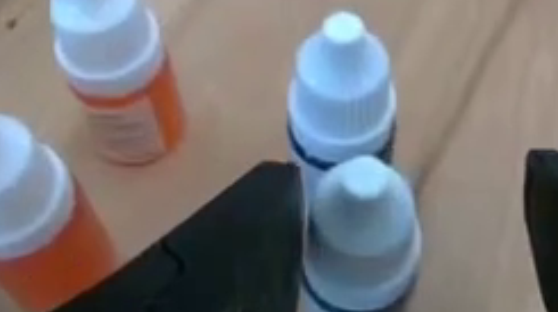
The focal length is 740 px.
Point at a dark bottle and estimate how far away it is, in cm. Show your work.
Position in the image: (342, 103)
Endpoints: (288, 112), (396, 93)
Size in the image = sqrt((396 - 288)**2 + (112 - 93)**2) = 110 px
Actual size ~ 1.7 cm
Depth = focal length * actual size / size in the image = 740 * 1.7 / 110 = 11.4 cm
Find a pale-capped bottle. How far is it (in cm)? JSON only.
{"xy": [360, 251], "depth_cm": 9.9}
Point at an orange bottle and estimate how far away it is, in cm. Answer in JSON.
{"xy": [119, 67], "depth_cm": 12.4}
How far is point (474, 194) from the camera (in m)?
0.145
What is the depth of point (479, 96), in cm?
15.9
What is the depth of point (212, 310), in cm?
6.2
